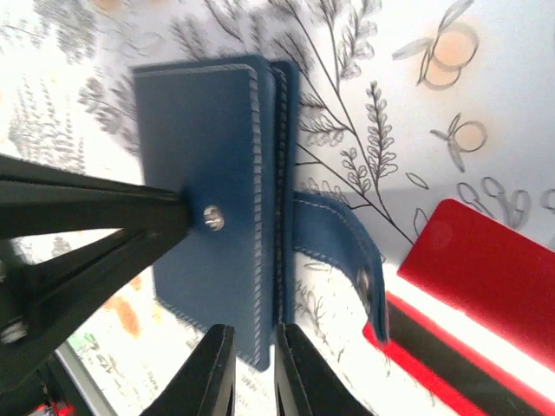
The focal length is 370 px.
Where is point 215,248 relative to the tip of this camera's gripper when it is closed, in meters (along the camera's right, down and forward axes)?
(-0.017, -0.020, 0.036)

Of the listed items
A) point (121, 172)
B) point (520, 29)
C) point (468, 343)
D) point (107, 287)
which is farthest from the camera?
point (121, 172)

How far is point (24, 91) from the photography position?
0.853ft

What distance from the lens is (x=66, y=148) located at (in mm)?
236

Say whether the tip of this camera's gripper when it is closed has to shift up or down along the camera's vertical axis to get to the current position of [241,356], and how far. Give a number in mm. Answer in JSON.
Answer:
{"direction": "down", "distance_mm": 20}

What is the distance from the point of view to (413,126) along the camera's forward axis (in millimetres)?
97

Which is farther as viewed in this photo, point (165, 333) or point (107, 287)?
point (165, 333)

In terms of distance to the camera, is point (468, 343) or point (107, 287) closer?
point (468, 343)

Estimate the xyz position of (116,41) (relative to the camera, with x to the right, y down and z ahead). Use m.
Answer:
(-0.076, -0.079, 0.171)

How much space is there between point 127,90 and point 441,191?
0.147 metres

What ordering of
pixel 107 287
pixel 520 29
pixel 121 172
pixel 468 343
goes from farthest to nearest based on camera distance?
pixel 121 172 → pixel 107 287 → pixel 468 343 → pixel 520 29

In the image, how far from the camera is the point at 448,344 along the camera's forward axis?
104 mm

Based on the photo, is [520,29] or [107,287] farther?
[107,287]

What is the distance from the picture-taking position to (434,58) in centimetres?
9.0

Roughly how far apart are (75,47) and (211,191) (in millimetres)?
142

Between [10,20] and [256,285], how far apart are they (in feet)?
0.884

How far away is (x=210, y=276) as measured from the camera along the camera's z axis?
13.7cm

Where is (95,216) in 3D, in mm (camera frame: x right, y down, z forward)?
(-57, 3, 112)

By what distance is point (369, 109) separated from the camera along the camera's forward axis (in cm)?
10.3

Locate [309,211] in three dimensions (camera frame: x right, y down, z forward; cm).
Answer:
(1.0, 0.1, 12.0)

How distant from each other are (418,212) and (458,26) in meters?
0.045

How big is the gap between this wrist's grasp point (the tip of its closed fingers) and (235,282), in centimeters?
3.5

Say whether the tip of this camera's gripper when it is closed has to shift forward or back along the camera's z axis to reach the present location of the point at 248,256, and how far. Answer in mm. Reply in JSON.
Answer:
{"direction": "forward", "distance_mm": 25}

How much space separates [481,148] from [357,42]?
4.1 centimetres

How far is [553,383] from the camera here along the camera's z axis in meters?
0.090

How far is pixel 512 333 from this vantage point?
0.305 feet
